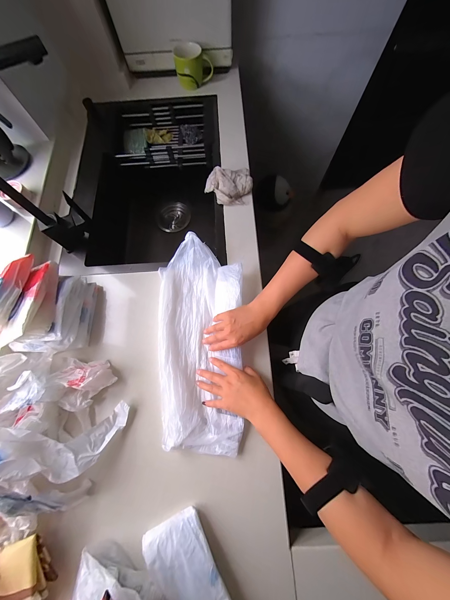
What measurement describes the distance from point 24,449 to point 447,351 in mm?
646

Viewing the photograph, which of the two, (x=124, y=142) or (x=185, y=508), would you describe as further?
(x=124, y=142)

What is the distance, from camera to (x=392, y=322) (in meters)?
0.212

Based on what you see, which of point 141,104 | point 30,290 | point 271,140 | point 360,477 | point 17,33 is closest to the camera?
point 360,477

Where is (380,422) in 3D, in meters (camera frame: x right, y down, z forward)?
(0.155, 0.123, 0.218)

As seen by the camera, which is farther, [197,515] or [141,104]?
[141,104]

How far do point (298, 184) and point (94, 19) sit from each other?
1392mm

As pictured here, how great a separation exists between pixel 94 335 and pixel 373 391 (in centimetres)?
57.3

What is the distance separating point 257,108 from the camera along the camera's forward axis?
1161 mm

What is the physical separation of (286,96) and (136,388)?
4.801 ft

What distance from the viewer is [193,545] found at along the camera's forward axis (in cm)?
37.6

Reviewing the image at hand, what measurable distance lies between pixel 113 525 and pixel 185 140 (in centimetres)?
112.3

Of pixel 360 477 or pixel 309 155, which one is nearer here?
pixel 360 477

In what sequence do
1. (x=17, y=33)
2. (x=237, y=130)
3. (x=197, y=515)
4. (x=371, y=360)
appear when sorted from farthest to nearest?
(x=237, y=130) > (x=17, y=33) > (x=197, y=515) > (x=371, y=360)

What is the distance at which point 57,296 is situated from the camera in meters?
0.477

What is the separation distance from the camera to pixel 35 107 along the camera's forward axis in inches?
29.85

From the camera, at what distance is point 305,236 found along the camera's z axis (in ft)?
1.261

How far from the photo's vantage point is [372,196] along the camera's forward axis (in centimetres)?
28.2

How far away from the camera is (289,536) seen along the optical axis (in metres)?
0.406

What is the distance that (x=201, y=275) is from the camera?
21.79 inches

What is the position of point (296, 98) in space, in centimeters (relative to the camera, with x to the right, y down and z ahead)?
(36.5, -103.2, 112.0)

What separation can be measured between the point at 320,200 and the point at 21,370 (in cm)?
177.0

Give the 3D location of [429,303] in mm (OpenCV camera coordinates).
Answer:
(172, 3, 184)
